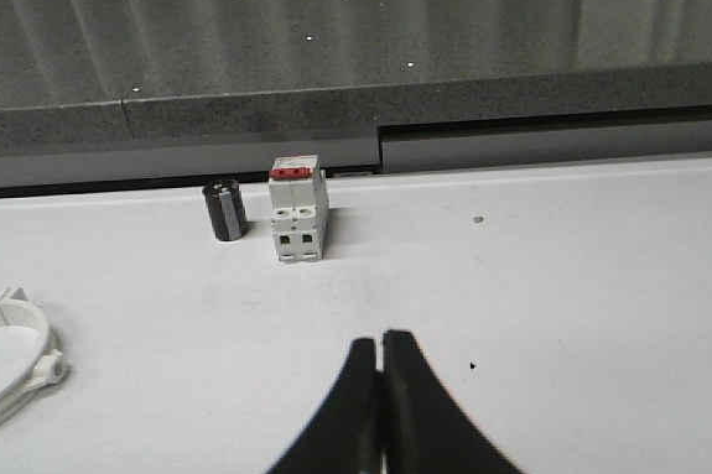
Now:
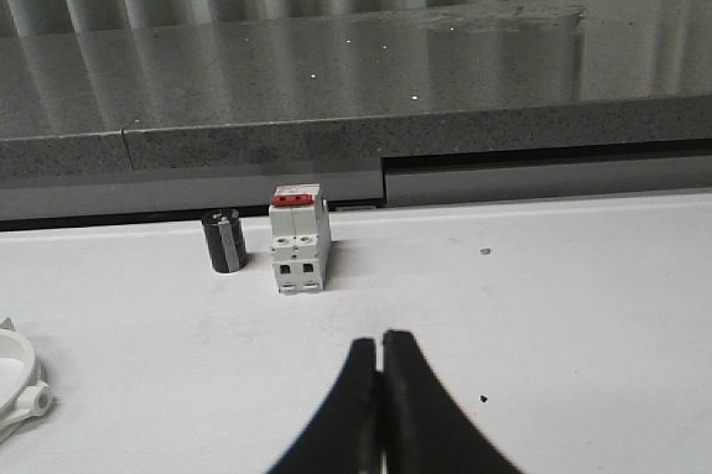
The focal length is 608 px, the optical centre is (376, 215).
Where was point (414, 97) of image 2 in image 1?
[410, 63]
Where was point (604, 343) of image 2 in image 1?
[588, 312]
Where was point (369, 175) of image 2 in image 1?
[366, 141]
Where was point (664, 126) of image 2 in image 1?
[656, 94]
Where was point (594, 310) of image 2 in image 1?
[580, 278]
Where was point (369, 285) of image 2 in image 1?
[366, 254]
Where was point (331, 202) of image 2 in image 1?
[328, 169]
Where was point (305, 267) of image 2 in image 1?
[304, 238]
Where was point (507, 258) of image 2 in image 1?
[498, 226]
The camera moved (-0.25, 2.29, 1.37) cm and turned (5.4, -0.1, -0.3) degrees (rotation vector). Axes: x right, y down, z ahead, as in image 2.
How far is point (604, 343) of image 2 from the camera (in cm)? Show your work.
Match in image 1: (588, 312)
Lens distortion: small
Corrected for the turn = (588, 312) rotated by (-5.4, 0.1, 0.3) degrees = (593, 373)
Shift in y = 373 − 343 = 30 px
Pixels from centre = 373 − 215 = 158 px
Depth = (focal length × move down − pixels from centre × move ahead) / shift = (608 × 2.29 − 158 × 1.37) / 30 = (1392.32 − 216.46) / 30 = 1175.86 / 30 = 39.2 cm
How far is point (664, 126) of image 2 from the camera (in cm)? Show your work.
Match in image 1: (656, 94)
Lens distortion: small
Corrected for the turn = (656, 94) rotated by (-5.4, 0.1, 0.3) degrees = (654, 154)
Shift in y = 154 − 126 = 28 px
Pixels from centre = 154 − 215 = -61 px
Depth = (focal length × move down − pixels from centre × move ahead) / shift = (608 × 2.29 − (-61) × 1.37) / 28 = (1392.32 − (-83.57)) / 28 = 1475.89 / 28 = 52.7 cm
